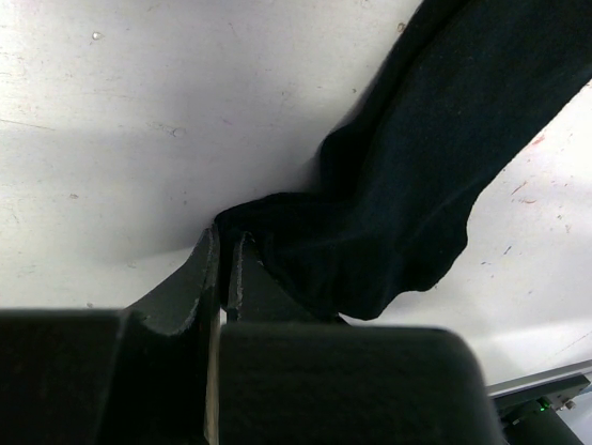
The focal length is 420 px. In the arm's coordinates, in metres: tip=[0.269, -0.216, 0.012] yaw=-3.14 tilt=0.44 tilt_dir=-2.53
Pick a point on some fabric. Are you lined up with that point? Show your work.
Fabric: at (491, 57)
Going straight down, the gripper lands at: (226, 230)
Offset right in the picture ≈ 0.093 m
Offset up in the picture ≈ 0.057 m
Picture right, in the arm's axes = (cos(yaw), sin(yaw)) = (cos(-3.14), sin(-3.14)) = (-1.000, -0.002)
Picture up, in the arm's axes = (-sin(yaw), cos(yaw)) = (0.002, -1.000)
Move = offset right * picture right + offset up * picture up = 0.093 * (-1.000, -0.002) + 0.057 * (0.002, -1.000) = (-0.093, -0.057) m
Goal = tip + move = (0.269, -0.216) + (-0.093, -0.057) = (0.176, -0.273) m
Length of the move = sqrt((-0.093)^2 + (-0.057)^2) = 0.109 m
Lined up (within 0.02 m)? 0.109 >= 0.02, so no
